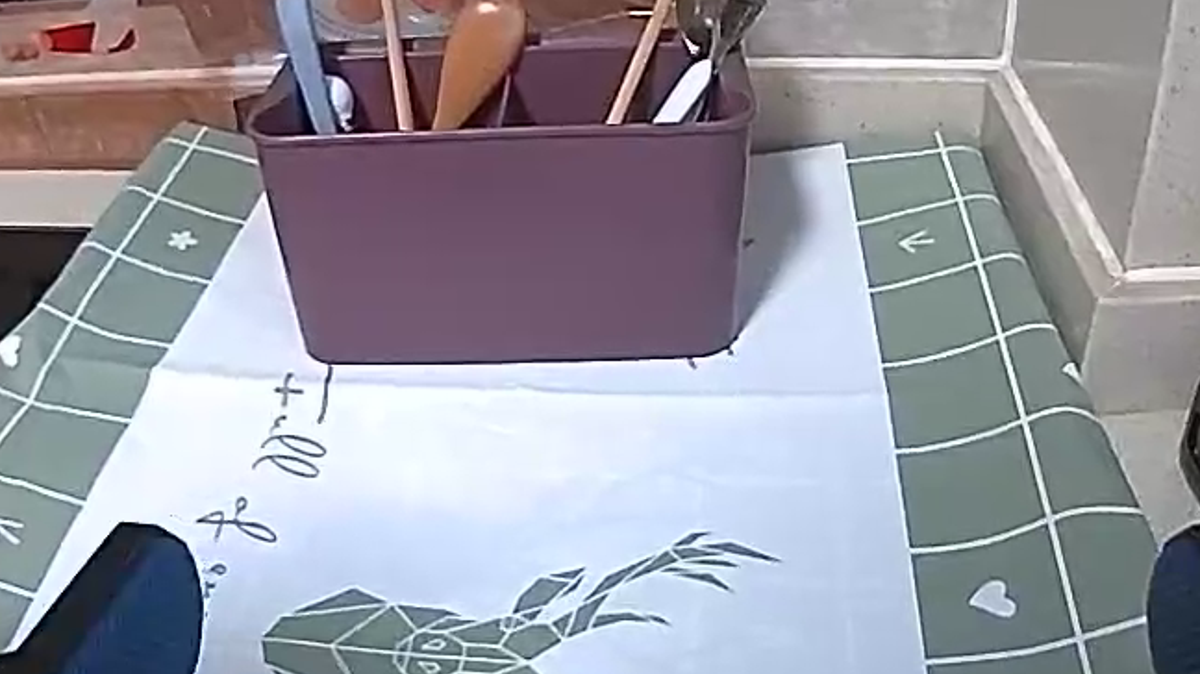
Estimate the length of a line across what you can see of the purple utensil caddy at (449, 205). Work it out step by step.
Real span: about 17.9 cm
Edge pixels: (272, 215), (743, 191)
Span in pixels = sqrt((743 - 272)^2 + (215 - 191)^2) = 472 px
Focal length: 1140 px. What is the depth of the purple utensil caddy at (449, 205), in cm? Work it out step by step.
Distance from the camera = focal length * real span / span in pixels = 1140 * 17.9 / 472 = 43.2 cm
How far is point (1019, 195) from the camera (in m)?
0.502
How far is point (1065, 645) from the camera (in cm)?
31.5
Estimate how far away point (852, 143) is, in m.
0.577
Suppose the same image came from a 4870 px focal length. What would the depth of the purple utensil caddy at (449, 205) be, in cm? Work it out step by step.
Distance from the camera = focal length * real span / span in pixels = 4870 * 17.9 / 472 = 184.7 cm
